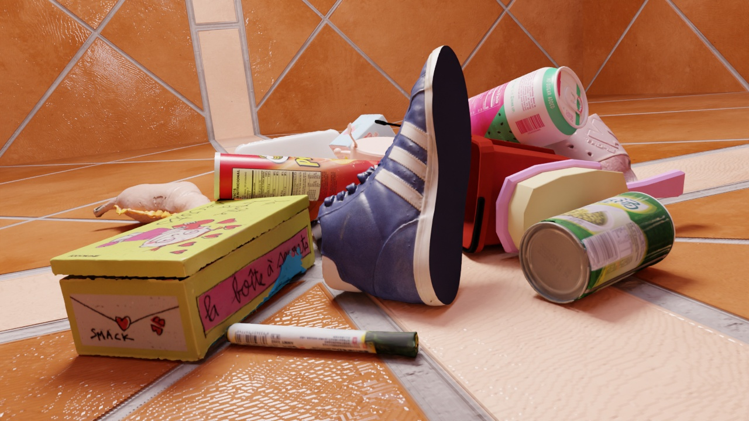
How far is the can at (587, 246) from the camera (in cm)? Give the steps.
Edge pixels: (524, 275), (670, 214)
Real size across the view ≈ 13.1 cm
Size in pixels = √((670 - 524)² + (275 - 214)²) = 158 px
Focal length ≈ 540 px
Depth = focal length × real size / size in pixels = 540 × 13.1 / 158 = 44.8 cm
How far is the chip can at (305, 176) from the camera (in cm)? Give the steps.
Edge pixels: (214, 162), (375, 164)
Real size across the view ≈ 18.5 cm
Size in pixels = √((375 - 214)² + (164 - 162)²) = 161 px
Depth = focal length × real size / size in pixels = 540 × 18.5 / 161 = 62.0 cm
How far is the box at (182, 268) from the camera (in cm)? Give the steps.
Edge pixels: (69, 324), (312, 242)
Real size across the view ≈ 23.2 cm
Size in pixels = √((312 - 69)² + (324 - 242)²) = 256 px
Depth = focal length × real size / size in pixels = 540 × 23.2 / 256 = 48.9 cm
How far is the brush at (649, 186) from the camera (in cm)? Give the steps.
Edge pixels: (497, 237), (683, 172)
Real size across the view ≈ 19.5 cm
Size in pixels = √((683 - 497)² + (237 - 172)²) = 197 px
Depth = focal length × real size / size in pixels = 540 × 19.5 / 197 = 53.5 cm
